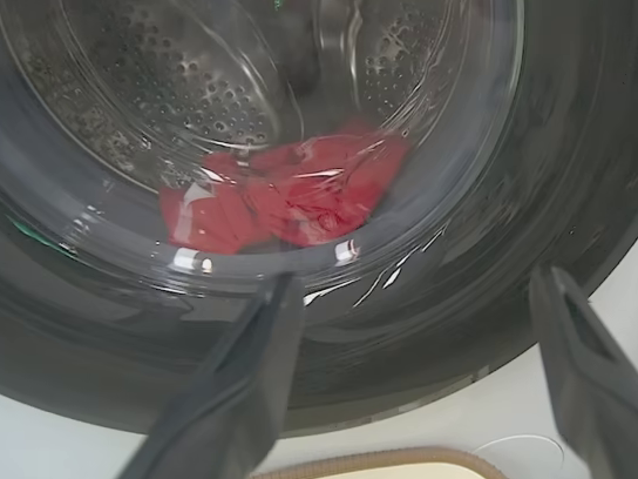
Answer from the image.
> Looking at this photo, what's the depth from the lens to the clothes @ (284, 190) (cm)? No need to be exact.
43 cm
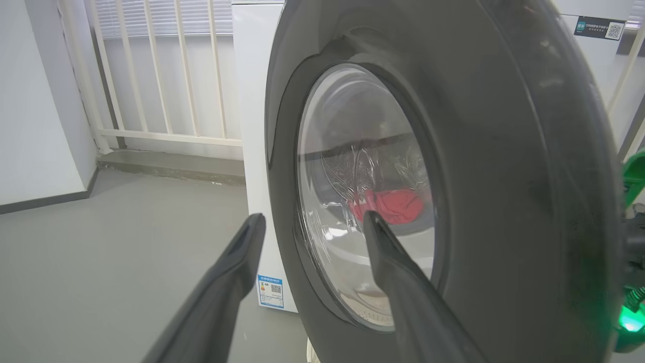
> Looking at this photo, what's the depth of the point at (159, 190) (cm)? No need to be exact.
144 cm
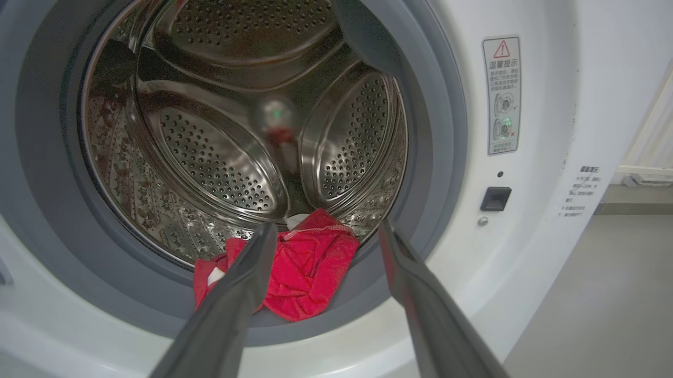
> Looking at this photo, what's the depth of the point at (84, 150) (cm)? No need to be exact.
22 cm
